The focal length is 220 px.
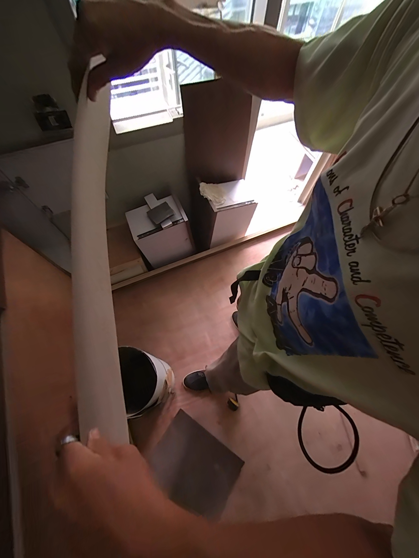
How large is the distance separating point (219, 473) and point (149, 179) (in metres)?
1.56

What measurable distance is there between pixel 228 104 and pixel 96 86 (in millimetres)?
1059

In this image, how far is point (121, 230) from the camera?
1.38 metres

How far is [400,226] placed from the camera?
0.460 ft

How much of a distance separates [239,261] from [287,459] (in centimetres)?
116.8

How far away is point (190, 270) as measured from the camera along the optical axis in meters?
1.50

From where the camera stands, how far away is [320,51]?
279mm

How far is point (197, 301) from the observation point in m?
1.44

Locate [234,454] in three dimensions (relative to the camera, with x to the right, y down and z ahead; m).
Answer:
(0.128, 0.907, 1.125)

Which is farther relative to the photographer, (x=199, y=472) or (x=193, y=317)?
(x=193, y=317)

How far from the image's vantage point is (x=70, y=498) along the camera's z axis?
0.18 metres

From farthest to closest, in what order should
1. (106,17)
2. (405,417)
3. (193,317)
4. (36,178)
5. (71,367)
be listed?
(193,317) → (36,178) → (71,367) → (106,17) → (405,417)

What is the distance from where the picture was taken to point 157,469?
40.10 inches

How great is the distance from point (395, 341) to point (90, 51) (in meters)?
0.42

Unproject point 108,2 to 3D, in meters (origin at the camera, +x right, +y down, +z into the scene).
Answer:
(-0.111, -0.305, 0.240)

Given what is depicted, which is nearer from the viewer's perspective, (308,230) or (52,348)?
(308,230)

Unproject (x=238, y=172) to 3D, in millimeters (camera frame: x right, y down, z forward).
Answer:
(199, -730, 1482)

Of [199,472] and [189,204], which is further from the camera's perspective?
[189,204]

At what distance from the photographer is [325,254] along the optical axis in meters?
0.23

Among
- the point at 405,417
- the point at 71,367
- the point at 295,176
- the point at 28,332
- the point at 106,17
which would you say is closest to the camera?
the point at 405,417

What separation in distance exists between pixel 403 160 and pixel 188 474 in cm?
135.9

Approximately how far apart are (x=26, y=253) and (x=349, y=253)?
1064 mm

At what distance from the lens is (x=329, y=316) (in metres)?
0.21
